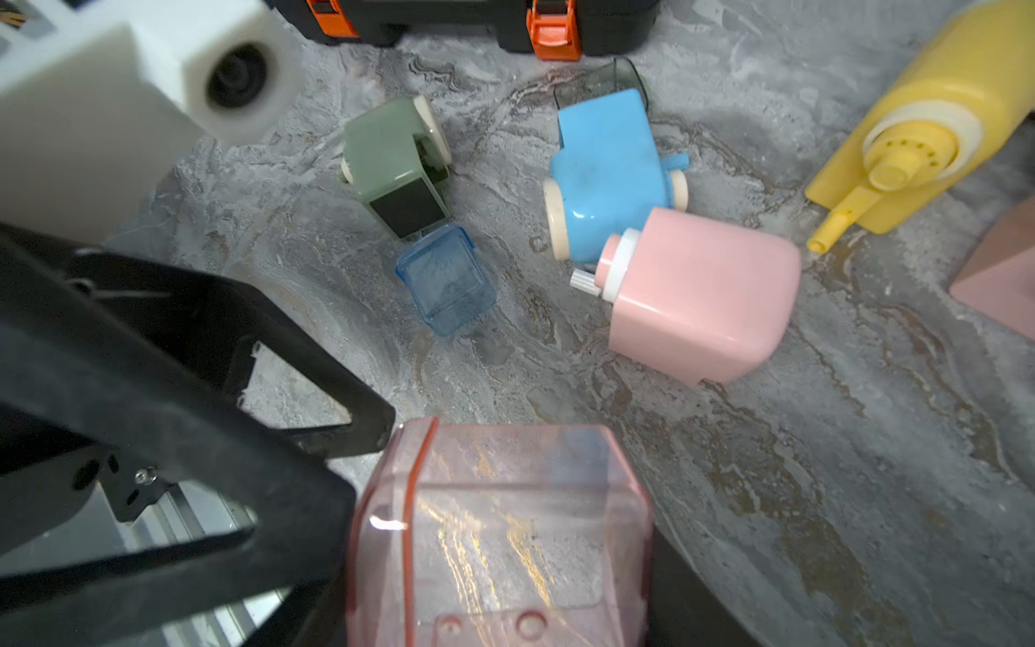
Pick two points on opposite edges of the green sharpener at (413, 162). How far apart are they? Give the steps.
Real span ≈ 7.6 cm
Edges: (353, 189), (448, 147)
Span in pixels = √((448 − 353)² + (189 − 147)²) = 104 px
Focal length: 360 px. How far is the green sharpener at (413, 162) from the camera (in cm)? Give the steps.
Depth = focal length × real span / span in pixels = 360 × 7.6 / 104 = 26.3 cm
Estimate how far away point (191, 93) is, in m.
0.077
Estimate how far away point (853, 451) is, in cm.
18.5
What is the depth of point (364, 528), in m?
0.066
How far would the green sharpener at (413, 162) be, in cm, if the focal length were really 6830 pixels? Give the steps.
Depth = focal length × real span / span in pixels = 6830 × 7.6 / 104 = 499.1 cm
